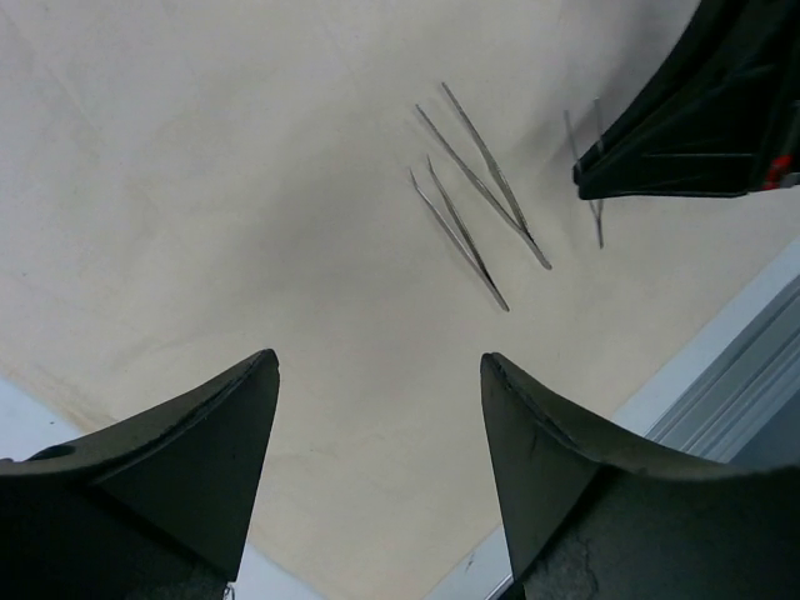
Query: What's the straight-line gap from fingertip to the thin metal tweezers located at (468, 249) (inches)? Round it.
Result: 7 inches.
